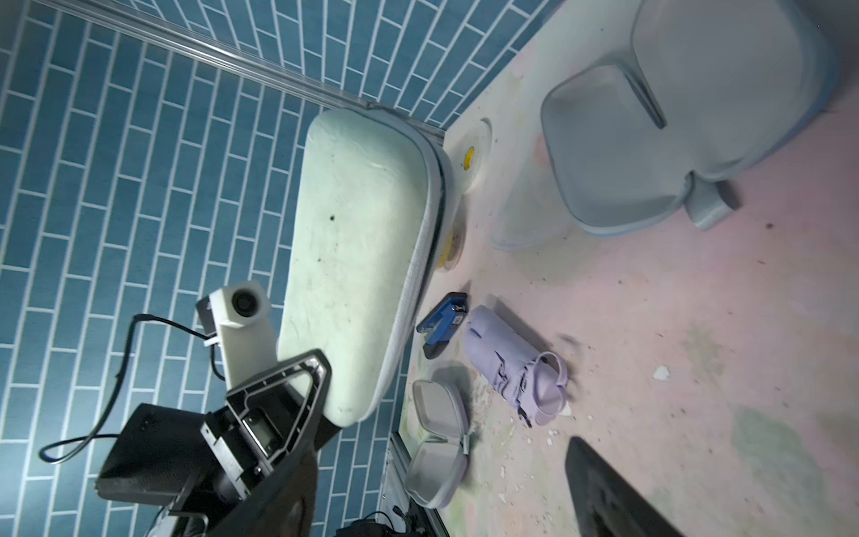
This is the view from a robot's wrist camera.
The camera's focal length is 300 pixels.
gripper advance needed to reach the dark blue stapler (cm): 36.9
L/R of the dark blue stapler w.r.t. gripper: right
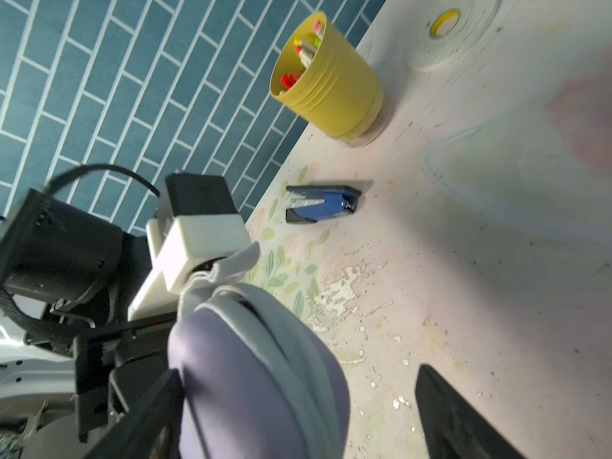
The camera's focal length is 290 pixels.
gripper advance needed to reach the stapler (cm): 35.0
L/R of the stapler w.r.t. gripper: right
